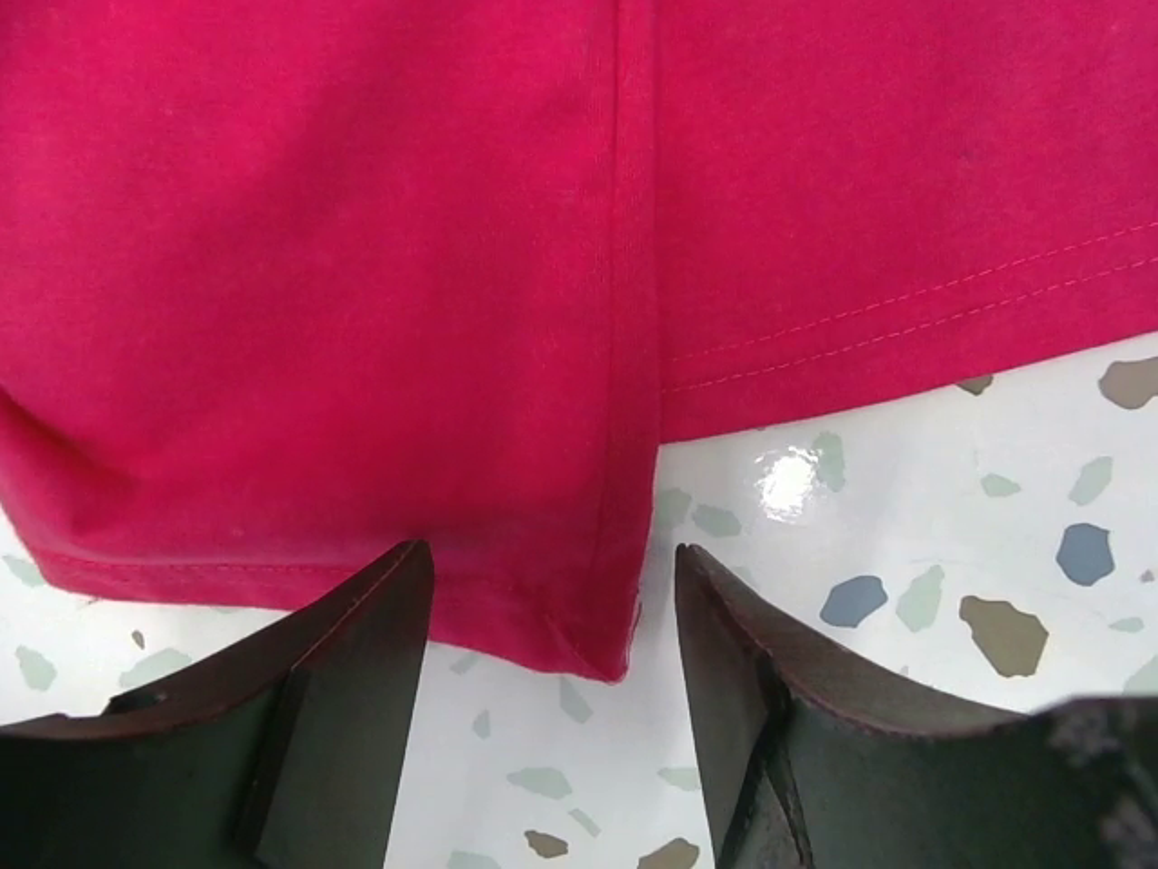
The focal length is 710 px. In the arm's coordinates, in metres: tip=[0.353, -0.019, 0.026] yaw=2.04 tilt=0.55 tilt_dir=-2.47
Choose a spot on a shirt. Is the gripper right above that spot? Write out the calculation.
Shirt: at (597, 641)
Going straight down, the gripper lands at: (557, 541)
Offset right in the image: about 0.010 m
Offset up in the image: about -0.025 m
Image right, in the arm's axes = (cos(yaw), sin(yaw)) = (cos(2.04), sin(2.04)) = (-0.452, 0.892)
Image up, in the arm's axes = (-sin(yaw), cos(yaw)) = (-0.892, -0.452)
Move = offset right * image right + offset up * image up = 0.010 * (-0.452, 0.892) + (-0.025) * (-0.892, -0.452) = (0.018, 0.020) m
Goal = tip + move = (0.353, -0.019) + (0.018, 0.020) = (0.371, 0.001) m
Length of the move = sqrt(0.018^2 + 0.020^2) = 0.027 m
Lined up (within 0.02 m)? 0.027 >= 0.02, so no
